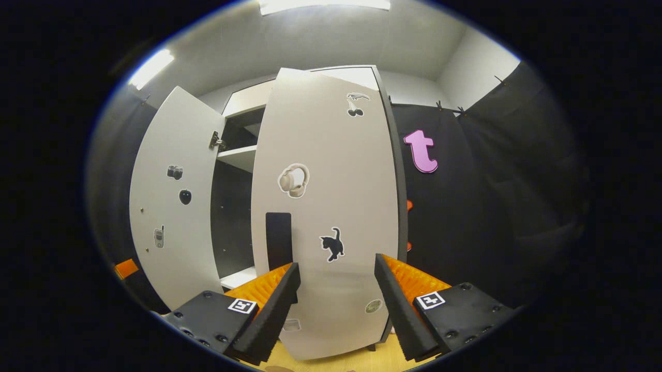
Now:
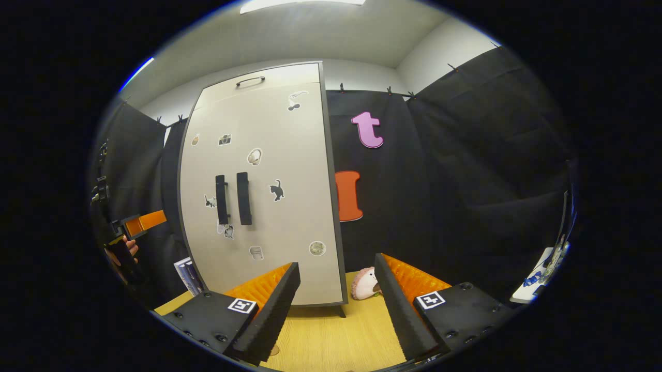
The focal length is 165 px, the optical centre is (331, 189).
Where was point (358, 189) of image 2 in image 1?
[410, 221]
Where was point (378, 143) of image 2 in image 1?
[433, 167]
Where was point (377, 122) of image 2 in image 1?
[431, 142]
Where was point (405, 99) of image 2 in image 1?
[456, 115]
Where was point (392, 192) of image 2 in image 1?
[445, 223]
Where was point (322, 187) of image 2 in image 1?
[391, 235]
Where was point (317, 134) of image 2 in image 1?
[386, 158]
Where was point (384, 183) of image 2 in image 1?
[438, 213]
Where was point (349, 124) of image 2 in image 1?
[402, 143]
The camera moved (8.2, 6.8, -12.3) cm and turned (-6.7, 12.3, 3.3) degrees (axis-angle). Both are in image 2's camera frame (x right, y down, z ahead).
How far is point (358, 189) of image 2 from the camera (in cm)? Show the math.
Match in image 1: (410, 221)
Lens distortion: too large to triangulate
Estimated depth: about 102.1 cm
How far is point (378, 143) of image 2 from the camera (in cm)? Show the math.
Match in image 1: (433, 167)
Lens distortion: too large to triangulate
Estimated depth: about 104.3 cm
